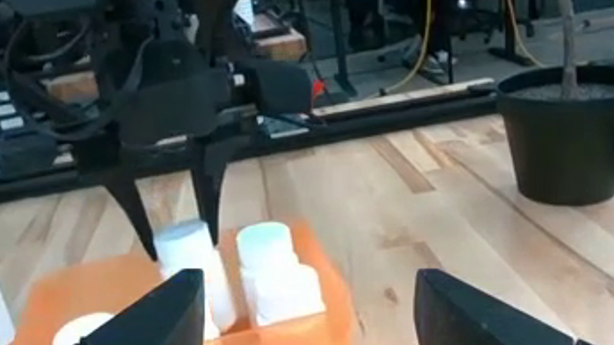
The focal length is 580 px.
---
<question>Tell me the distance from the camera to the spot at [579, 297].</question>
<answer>15.6 inches</answer>
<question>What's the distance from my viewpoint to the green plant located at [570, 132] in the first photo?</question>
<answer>19.1 inches</answer>
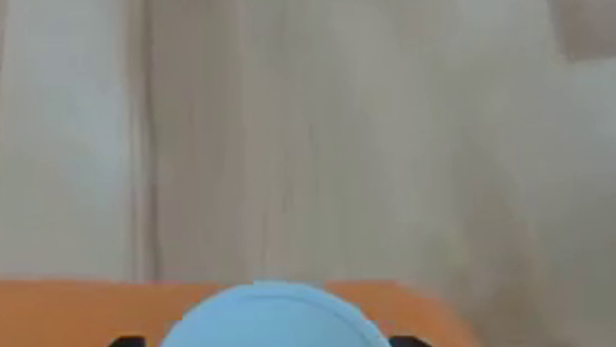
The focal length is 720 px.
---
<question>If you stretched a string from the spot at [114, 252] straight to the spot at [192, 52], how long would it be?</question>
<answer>3.2 inches</answer>
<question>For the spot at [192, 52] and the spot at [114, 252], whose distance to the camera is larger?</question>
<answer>the spot at [192, 52]</answer>
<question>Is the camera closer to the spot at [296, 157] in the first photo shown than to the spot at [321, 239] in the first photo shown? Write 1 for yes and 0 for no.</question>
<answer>0</answer>
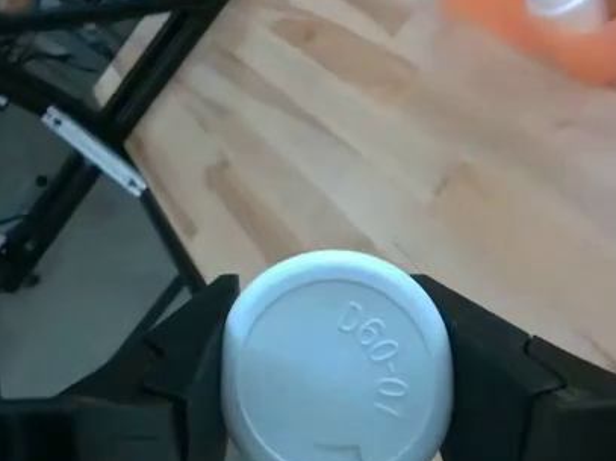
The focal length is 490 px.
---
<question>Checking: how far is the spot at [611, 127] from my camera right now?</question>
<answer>12.4 inches</answer>
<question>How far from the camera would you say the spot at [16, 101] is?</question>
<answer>21.8 inches</answer>
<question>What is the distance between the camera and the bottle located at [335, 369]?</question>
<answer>3.2 inches</answer>
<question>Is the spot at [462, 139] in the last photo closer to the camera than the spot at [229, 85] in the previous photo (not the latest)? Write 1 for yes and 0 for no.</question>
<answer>0</answer>
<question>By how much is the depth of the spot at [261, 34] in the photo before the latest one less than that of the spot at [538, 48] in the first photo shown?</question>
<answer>135.9 inches</answer>
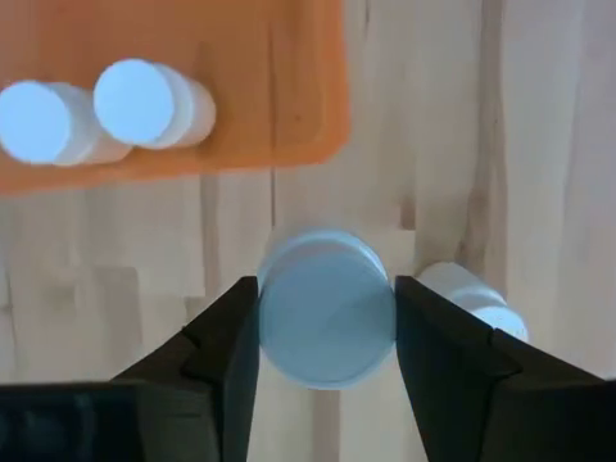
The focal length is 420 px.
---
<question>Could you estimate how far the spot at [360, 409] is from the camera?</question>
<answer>11.1 inches</answer>
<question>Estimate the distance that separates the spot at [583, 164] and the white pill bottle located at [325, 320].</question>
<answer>8.9 inches</answer>
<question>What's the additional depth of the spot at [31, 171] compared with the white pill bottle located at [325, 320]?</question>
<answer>5.8 inches</answer>
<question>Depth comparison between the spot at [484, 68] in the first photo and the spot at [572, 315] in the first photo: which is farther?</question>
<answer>the spot at [484, 68] in the first photo</answer>
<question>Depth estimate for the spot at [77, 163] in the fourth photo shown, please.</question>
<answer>7.9 inches</answer>
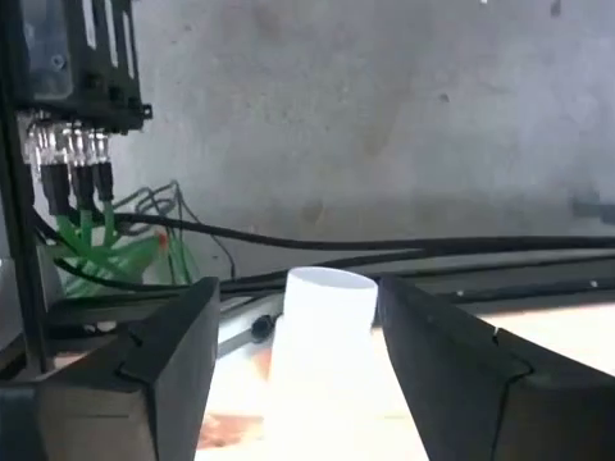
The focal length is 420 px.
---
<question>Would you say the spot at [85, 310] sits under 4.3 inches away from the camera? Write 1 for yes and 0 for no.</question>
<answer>0</answer>
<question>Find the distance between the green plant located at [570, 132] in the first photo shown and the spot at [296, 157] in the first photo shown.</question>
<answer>13.3 inches</answer>
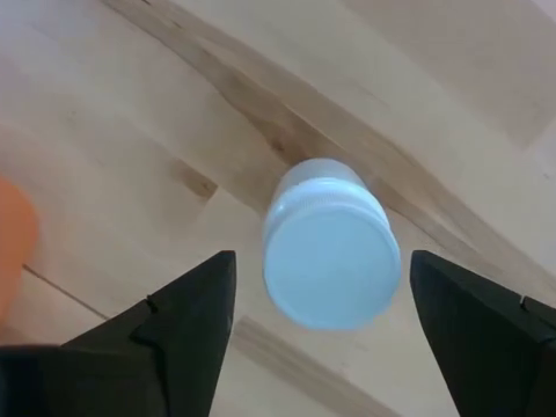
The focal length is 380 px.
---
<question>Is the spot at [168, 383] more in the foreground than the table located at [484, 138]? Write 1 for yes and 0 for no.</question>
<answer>1</answer>
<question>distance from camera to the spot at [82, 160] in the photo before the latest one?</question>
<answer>10.5 inches</answer>
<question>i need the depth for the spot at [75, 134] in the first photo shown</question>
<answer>11.8 inches</answer>
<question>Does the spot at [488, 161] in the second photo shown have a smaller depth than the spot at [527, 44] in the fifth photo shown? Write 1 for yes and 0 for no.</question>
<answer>1</answer>
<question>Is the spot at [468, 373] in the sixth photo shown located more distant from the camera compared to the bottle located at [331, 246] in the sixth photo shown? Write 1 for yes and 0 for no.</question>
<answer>0</answer>
